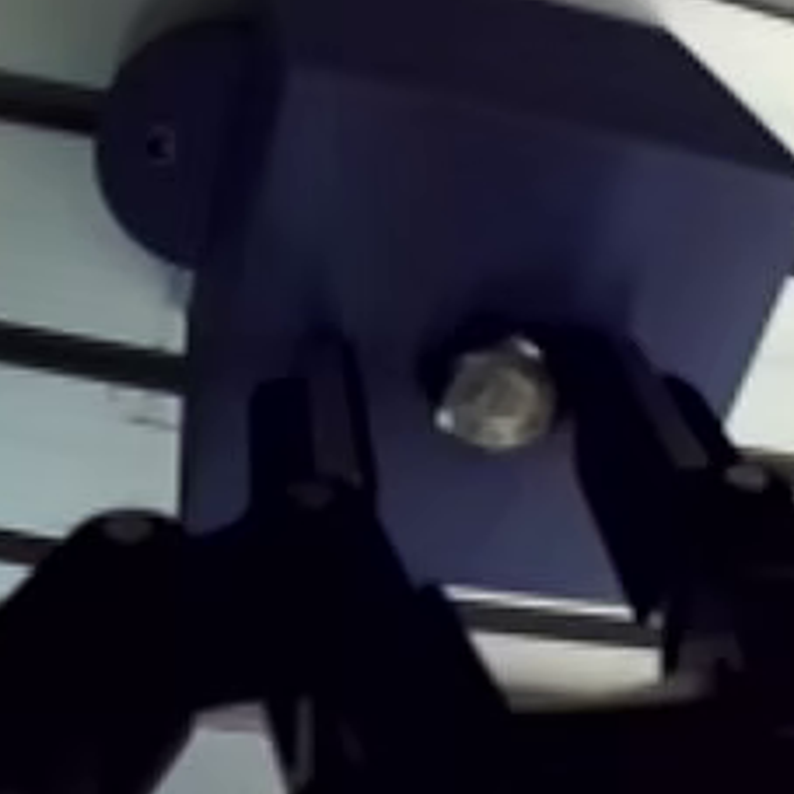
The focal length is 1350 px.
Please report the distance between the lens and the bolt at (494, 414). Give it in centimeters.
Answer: 17.5
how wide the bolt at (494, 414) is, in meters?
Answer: 0.015
